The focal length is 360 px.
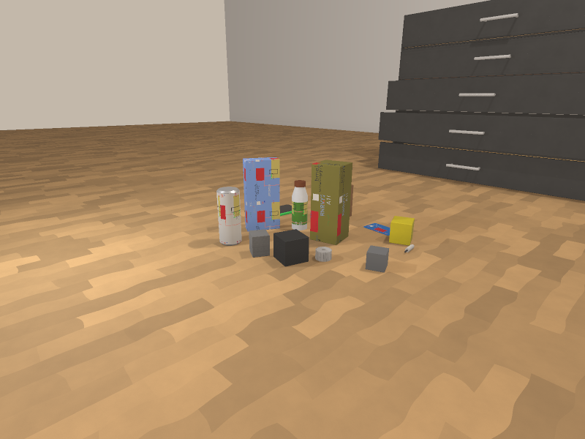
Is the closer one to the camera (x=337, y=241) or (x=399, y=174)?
(x=337, y=241)

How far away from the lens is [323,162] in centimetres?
86.6

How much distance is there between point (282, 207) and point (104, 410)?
80.0cm

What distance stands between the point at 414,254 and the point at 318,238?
0.228 metres

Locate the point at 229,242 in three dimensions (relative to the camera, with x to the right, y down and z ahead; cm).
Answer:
(-14.8, 5.5, 85.4)

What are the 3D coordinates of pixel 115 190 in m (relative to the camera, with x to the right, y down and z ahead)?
(-0.676, -0.110, 1.373)

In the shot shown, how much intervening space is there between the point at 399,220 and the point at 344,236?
0.138m

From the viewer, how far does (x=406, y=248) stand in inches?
32.61

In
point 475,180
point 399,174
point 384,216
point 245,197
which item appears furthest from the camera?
point 399,174

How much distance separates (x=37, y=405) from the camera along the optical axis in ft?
1.345

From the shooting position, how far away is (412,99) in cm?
163.3

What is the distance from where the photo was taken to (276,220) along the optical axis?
969 mm

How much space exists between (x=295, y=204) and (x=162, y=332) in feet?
1.640

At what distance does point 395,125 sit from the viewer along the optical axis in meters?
1.672

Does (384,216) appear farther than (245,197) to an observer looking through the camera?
Yes

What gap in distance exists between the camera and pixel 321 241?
0.886 m

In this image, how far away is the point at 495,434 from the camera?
1.241 feet
